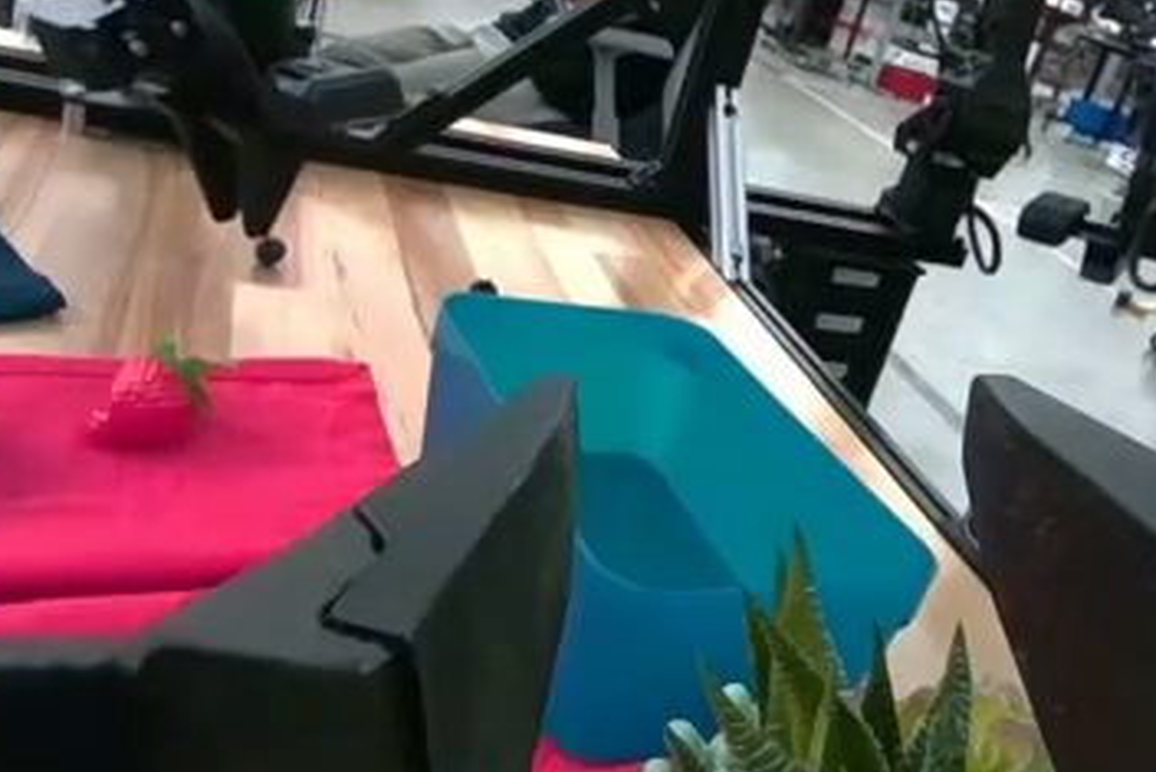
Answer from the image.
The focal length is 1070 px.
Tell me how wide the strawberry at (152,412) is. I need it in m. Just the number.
0.034

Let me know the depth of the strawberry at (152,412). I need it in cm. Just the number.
38.8

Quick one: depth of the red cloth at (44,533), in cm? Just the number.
32.8

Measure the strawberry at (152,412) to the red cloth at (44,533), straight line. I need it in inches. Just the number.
2.6

